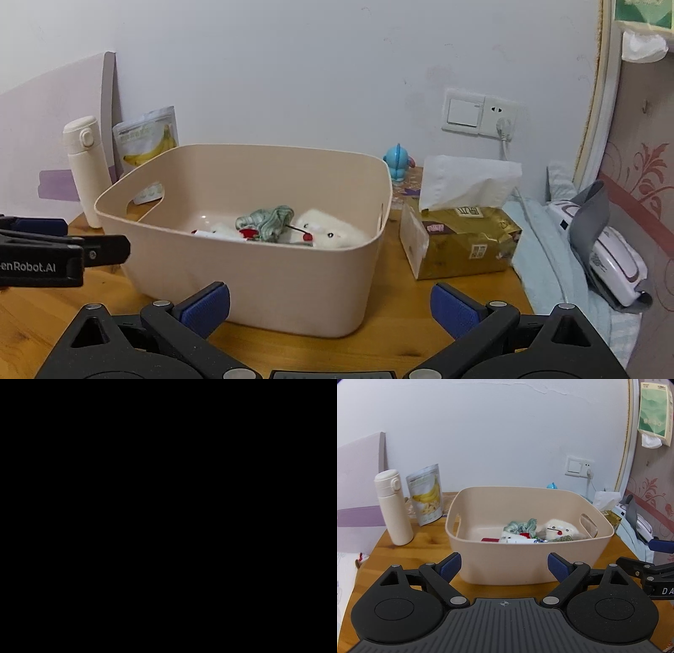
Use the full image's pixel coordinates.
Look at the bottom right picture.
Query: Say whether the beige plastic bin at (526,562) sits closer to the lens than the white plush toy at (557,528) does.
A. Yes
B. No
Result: A
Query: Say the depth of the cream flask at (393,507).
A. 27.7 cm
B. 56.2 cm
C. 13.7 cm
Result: A
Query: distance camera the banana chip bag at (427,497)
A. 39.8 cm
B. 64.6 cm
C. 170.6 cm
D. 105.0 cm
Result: A
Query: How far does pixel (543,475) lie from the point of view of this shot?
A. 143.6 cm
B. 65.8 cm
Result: B
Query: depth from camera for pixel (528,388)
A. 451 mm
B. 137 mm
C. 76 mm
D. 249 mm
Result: A
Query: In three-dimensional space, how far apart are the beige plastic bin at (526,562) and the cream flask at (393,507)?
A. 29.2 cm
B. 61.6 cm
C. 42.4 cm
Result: A
